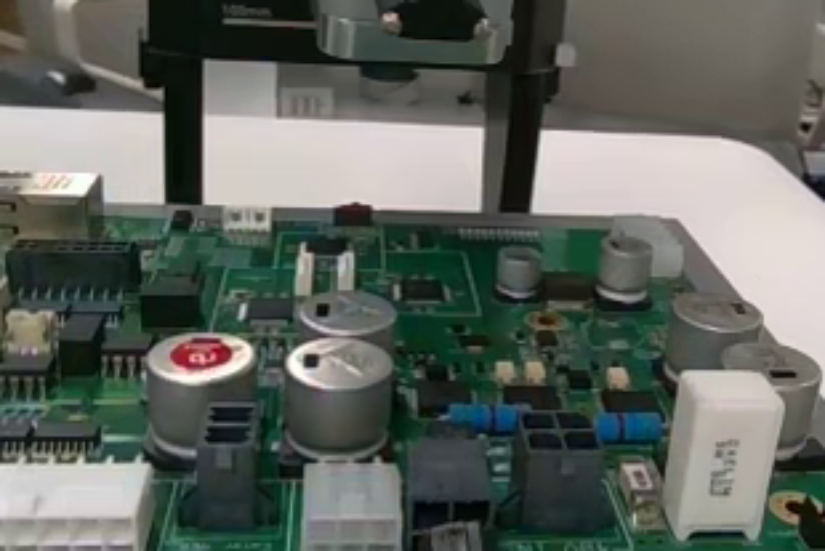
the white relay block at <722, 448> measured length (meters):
0.025
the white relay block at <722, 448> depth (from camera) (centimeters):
15.8
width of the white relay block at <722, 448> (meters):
0.016
